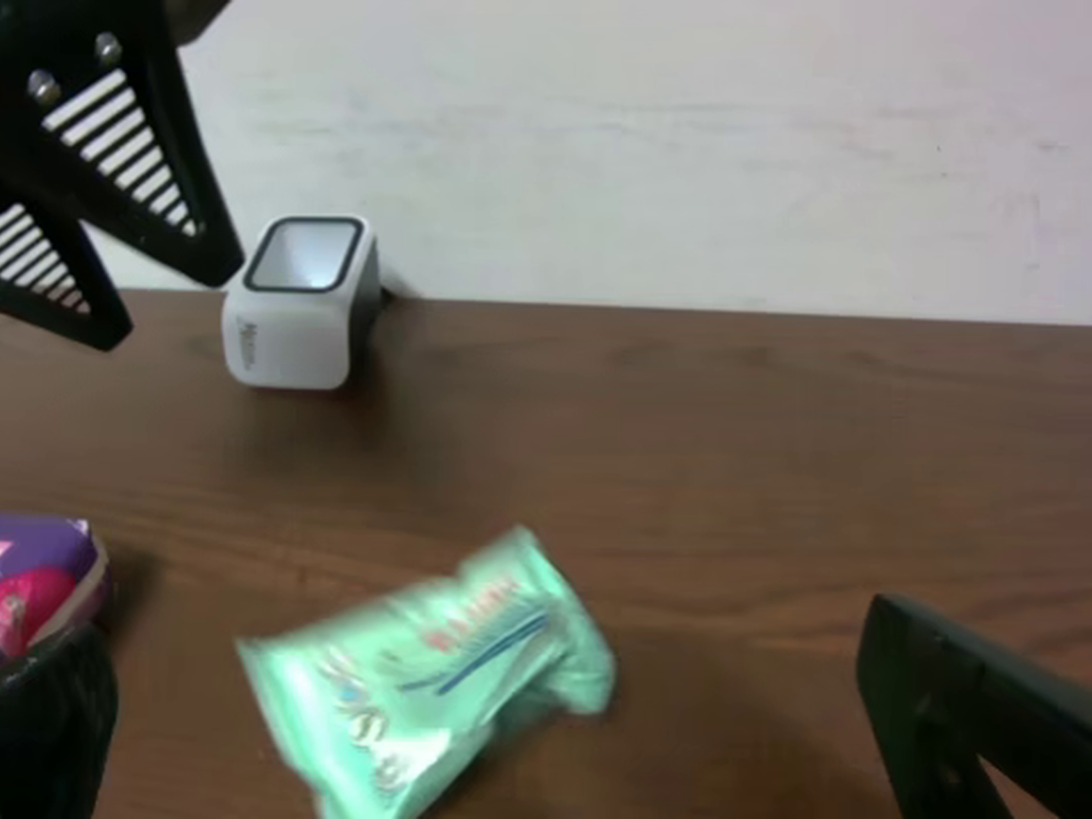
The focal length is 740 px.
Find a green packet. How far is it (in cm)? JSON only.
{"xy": [422, 713], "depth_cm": 24.9}
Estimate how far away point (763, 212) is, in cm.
54.7
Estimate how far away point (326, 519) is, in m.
0.384
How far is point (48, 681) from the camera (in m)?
0.081
